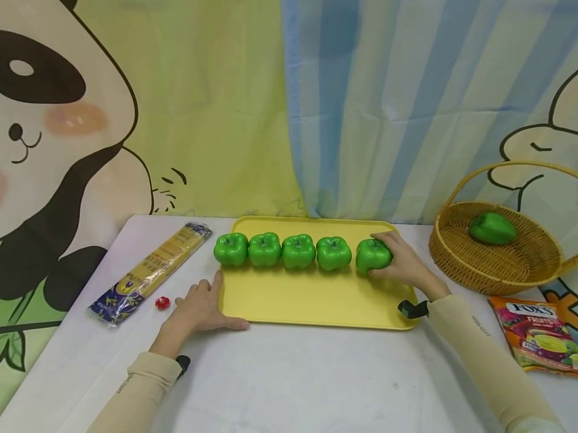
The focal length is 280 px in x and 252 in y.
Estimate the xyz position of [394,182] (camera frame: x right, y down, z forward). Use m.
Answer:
(0.241, -0.086, 0.641)

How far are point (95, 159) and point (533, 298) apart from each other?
99.2cm

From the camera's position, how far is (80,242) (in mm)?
600

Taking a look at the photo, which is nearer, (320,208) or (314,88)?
(314,88)

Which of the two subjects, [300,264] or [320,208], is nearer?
[300,264]

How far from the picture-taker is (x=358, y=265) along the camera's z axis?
23.50 inches

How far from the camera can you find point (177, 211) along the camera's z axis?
0.78 metres

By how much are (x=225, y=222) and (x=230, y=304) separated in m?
0.25

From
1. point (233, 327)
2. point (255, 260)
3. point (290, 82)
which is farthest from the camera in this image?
point (255, 260)

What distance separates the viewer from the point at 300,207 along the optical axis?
28.45 inches

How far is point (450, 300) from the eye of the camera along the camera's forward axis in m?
0.47

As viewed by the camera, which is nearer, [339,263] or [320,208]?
[339,263]

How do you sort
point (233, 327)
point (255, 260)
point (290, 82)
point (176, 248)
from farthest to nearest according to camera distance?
point (176, 248) > point (255, 260) > point (233, 327) > point (290, 82)

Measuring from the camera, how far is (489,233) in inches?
25.91

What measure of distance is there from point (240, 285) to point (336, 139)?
0.40 m

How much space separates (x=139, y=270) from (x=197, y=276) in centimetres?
12.2

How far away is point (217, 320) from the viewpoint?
0.51 meters

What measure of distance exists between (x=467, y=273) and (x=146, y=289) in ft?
2.21

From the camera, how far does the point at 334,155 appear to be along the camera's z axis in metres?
0.59

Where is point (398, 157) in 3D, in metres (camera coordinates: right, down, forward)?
(0.231, -0.137, 0.590)

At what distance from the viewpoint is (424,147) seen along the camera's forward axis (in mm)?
586

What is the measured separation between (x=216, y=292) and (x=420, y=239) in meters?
0.53

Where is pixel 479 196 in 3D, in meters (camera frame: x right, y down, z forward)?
(0.468, -0.055, 0.686)
